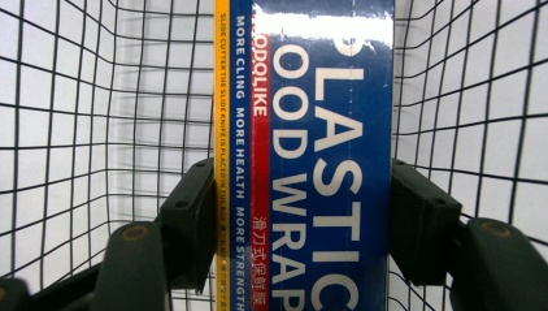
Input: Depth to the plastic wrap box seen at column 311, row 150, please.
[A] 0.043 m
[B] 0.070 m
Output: [B]
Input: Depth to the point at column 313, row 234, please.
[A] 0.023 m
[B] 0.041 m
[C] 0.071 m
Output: [C]
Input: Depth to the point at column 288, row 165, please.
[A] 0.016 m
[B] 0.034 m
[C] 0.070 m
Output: [C]
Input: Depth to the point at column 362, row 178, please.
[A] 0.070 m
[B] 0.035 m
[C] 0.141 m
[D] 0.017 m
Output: [A]
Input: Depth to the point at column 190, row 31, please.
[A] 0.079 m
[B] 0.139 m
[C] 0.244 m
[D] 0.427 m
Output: [B]
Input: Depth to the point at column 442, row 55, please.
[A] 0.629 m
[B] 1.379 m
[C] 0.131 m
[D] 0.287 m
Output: [C]
